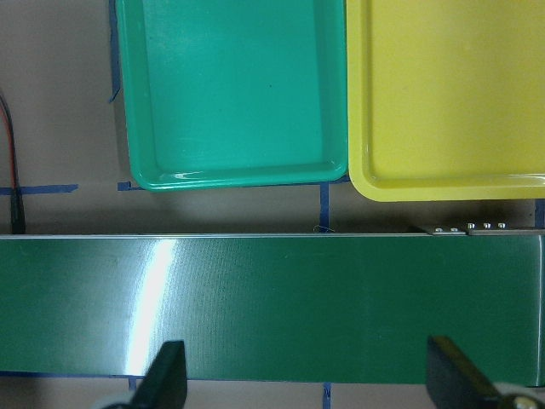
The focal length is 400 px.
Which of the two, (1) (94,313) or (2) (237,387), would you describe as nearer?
(1) (94,313)

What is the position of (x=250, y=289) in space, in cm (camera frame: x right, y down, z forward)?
(-2.4, 8.6, 40.3)

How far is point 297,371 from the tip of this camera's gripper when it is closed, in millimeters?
269

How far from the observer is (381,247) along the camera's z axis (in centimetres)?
38.5

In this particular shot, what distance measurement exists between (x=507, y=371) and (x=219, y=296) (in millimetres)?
293

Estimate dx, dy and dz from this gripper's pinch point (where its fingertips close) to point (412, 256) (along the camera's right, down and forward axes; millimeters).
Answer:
(122, -8, 223)

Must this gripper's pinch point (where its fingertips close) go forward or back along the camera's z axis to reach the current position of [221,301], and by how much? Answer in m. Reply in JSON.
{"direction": "forward", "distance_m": 0.247}

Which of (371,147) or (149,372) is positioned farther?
(371,147)

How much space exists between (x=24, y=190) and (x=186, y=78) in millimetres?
250

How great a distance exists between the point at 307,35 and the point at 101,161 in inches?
11.20

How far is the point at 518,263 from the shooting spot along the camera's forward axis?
37.6 cm

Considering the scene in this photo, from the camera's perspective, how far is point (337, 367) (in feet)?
1.31

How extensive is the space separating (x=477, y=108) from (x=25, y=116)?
1.737 feet

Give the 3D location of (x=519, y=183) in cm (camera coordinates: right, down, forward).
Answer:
(25.7, -2.2, 41.5)

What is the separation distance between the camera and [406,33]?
43.0 centimetres

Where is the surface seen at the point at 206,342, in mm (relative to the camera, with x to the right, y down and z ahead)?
(-70, 143, 412)

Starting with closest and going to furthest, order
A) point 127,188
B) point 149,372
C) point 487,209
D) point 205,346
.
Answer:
point 149,372 < point 205,346 < point 487,209 < point 127,188

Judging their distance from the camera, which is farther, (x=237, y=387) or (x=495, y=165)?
(x=237, y=387)

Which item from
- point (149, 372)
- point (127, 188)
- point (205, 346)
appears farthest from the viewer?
point (127, 188)

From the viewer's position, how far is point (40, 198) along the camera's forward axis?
493 mm

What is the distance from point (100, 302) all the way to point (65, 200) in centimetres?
14.9

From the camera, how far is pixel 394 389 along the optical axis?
46.5 cm

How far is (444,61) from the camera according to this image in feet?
1.41

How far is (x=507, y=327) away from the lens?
382 mm

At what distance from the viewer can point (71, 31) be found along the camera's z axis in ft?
1.55

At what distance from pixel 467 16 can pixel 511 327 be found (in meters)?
0.32

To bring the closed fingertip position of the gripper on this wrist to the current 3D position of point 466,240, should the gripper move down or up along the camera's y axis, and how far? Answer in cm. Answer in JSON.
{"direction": "up", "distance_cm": 2.3}
